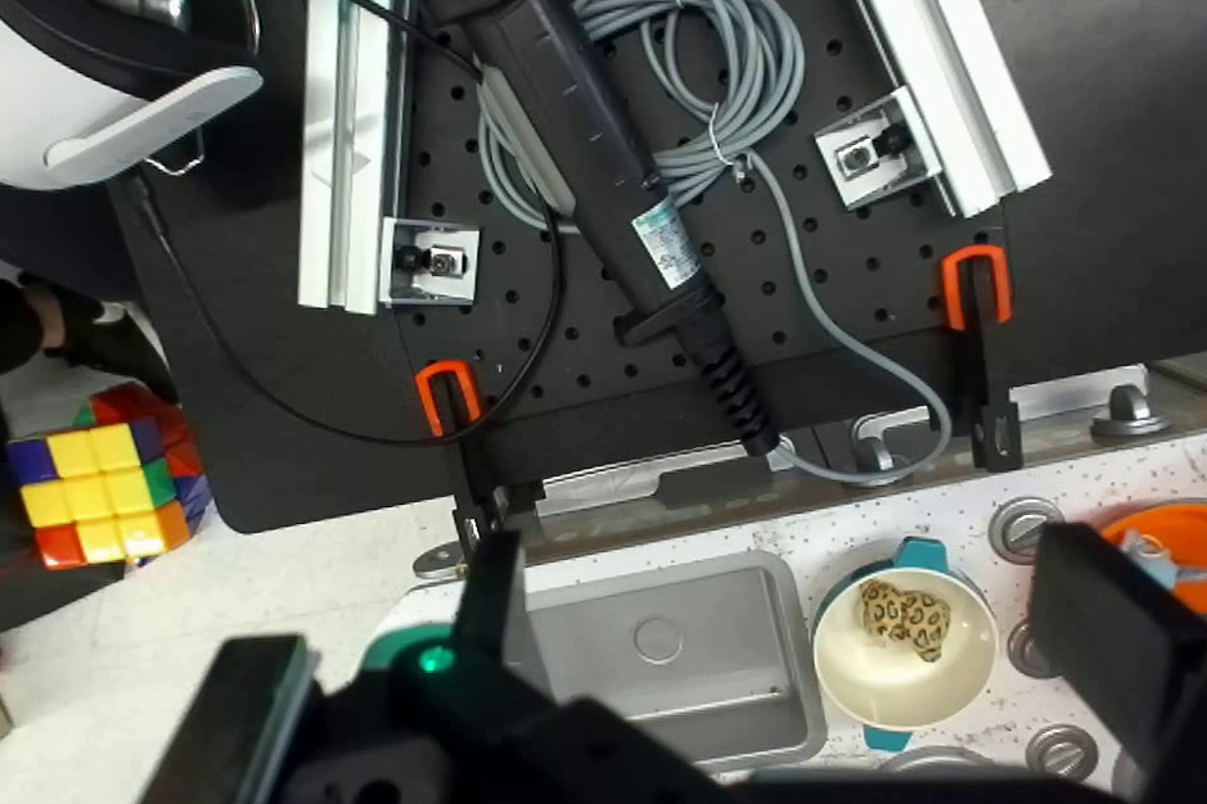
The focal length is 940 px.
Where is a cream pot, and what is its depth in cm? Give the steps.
Pixel: (895, 691)
Edge pixels: (826, 694), (980, 593)
Apparent size = sqrt((980 - 826)^2 + (694 - 593)^2) = 184 px
Physical size: about 12.5 cm
Depth = focal length * physical size / apparent size = 940 * 12.5 / 184 = 63.9 cm
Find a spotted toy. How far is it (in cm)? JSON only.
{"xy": [905, 617], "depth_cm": 65.1}
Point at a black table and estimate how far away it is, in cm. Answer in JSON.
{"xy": [1190, 181], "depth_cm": 47.4}
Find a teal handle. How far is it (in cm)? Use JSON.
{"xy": [919, 555], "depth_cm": 62.4}
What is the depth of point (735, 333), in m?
0.511
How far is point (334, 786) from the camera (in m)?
0.101
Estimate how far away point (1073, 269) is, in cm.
49.2
